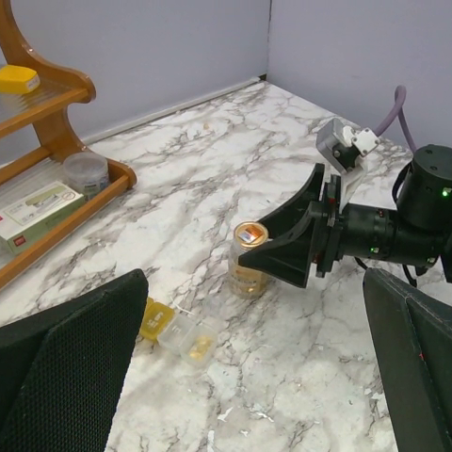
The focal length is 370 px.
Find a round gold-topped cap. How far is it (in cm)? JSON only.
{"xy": [250, 233], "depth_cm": 41.6}
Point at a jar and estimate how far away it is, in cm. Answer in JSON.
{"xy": [248, 282], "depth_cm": 43.8}
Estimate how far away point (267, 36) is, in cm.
92.2
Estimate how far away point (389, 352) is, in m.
0.120
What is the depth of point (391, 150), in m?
0.755
